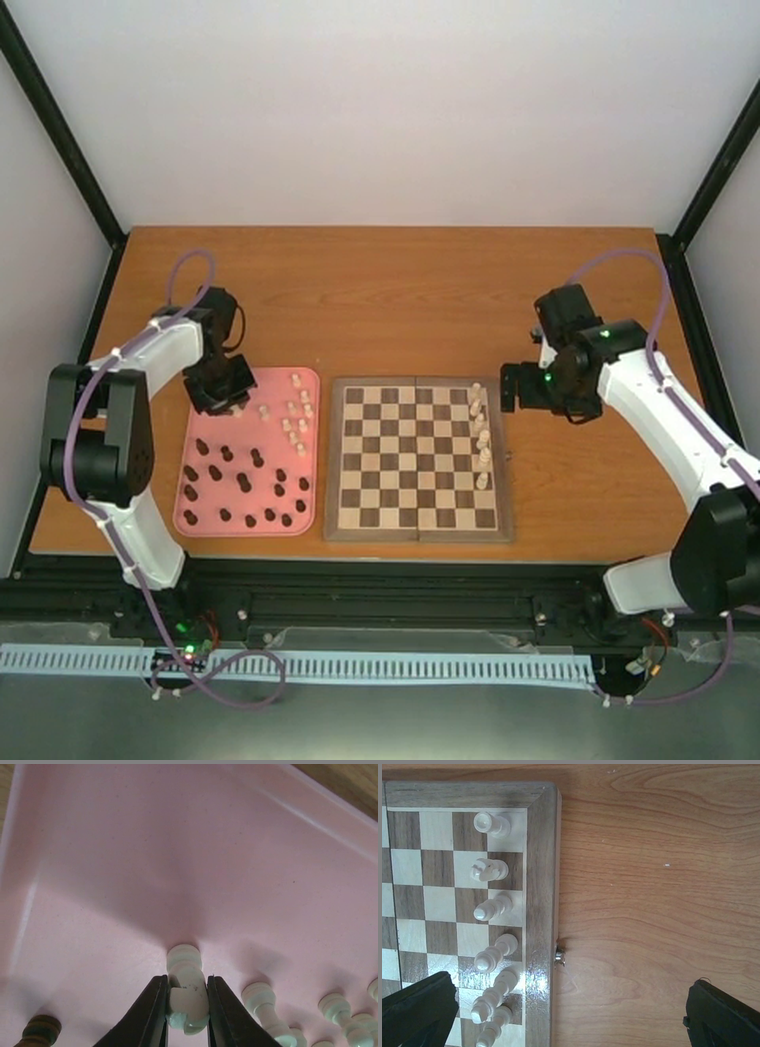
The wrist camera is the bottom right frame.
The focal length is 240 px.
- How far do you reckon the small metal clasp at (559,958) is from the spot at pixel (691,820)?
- Roughly 158 mm.
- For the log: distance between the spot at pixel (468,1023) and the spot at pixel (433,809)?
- Roughly 191 mm.
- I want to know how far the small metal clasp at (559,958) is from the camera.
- Roughly 213 mm.
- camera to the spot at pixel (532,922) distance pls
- Roughly 201 mm.
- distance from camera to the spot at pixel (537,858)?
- Roughly 191 mm.
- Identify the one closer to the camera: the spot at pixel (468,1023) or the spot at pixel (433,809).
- The spot at pixel (433,809).
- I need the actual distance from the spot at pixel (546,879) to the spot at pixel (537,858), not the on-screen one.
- Roughly 18 mm.
